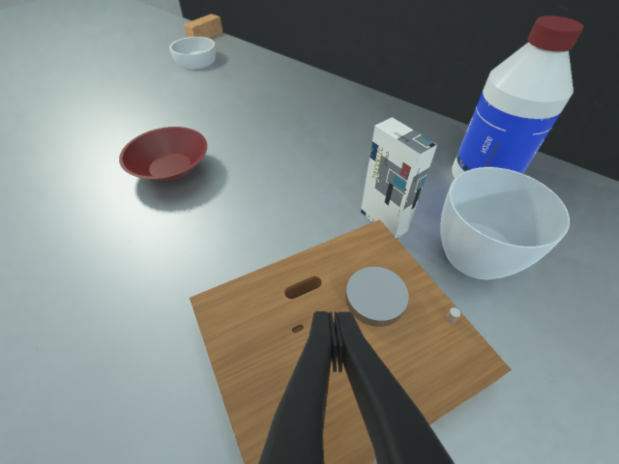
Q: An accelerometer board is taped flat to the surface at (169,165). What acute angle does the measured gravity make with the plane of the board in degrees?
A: about 90°
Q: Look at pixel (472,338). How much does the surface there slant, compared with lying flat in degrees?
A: about 0°
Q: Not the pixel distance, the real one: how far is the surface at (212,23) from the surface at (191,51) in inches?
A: about 2.9 inches
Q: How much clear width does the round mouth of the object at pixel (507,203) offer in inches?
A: about 3.0 inches
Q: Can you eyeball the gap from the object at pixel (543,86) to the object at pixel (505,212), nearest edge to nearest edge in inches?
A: about 1.4 inches
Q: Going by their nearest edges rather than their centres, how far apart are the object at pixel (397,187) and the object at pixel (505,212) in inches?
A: about 0.7 inches
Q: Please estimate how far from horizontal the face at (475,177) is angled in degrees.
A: about 88°
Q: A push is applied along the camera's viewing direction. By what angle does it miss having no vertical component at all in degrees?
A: about 50°
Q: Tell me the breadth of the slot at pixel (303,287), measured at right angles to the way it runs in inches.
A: about 0.4 inches
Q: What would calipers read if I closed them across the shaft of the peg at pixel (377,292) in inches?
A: about 1.6 inches
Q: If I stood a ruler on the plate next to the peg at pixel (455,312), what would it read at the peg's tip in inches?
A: about 0.4 inches
